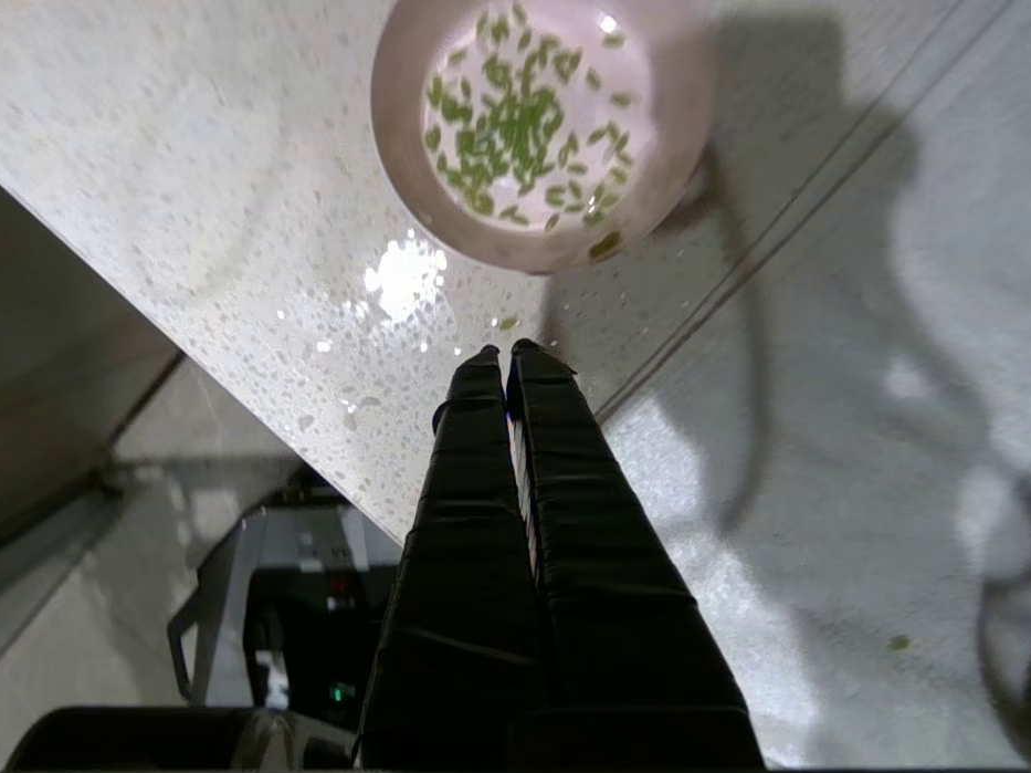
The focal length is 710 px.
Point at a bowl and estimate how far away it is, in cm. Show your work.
Position in the image: (623, 51)
Edges: (375, 136), (707, 136)
Apparent size = 707 - 375 = 332 px
Real size ≈ 13.3 cm
Depth = focal length · real size / apparent size = 710 · 13.3 / 332 = 28.4 cm
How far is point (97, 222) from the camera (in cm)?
32.3
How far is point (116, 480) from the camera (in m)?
1.36
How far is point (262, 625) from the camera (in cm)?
110.0
